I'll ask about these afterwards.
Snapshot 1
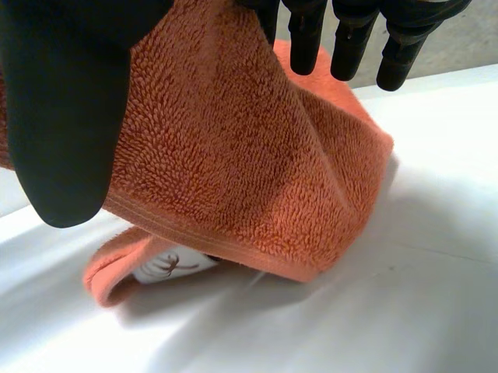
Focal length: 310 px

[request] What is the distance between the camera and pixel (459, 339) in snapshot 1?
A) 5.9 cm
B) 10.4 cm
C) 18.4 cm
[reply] B) 10.4 cm
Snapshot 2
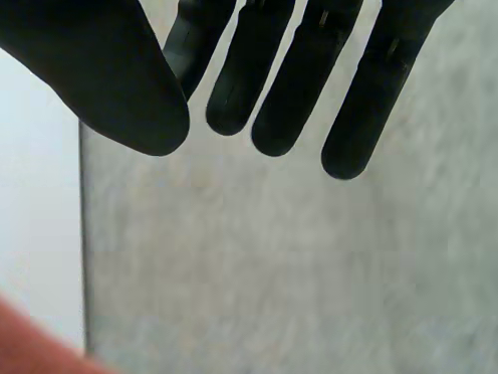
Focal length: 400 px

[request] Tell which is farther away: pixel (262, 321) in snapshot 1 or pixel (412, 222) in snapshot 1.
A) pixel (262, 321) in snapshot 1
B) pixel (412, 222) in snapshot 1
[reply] B) pixel (412, 222) in snapshot 1
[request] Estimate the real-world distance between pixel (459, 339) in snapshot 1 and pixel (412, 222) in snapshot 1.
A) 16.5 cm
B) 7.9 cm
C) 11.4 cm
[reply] B) 7.9 cm
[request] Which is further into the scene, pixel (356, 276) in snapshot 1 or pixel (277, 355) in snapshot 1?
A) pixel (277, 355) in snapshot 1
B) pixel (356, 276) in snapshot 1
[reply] B) pixel (356, 276) in snapshot 1
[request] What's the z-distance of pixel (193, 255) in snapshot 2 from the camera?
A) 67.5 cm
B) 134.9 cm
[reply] A) 67.5 cm
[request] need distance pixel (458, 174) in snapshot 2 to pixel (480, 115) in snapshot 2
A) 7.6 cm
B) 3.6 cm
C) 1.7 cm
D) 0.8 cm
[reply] A) 7.6 cm
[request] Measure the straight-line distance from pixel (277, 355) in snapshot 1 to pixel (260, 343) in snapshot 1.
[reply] 1.0 cm.
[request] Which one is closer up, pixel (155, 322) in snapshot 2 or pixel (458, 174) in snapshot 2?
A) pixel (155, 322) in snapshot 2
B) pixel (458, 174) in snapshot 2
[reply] B) pixel (458, 174) in snapshot 2
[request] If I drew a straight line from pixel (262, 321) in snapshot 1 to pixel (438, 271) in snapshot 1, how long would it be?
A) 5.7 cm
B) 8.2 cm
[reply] B) 8.2 cm
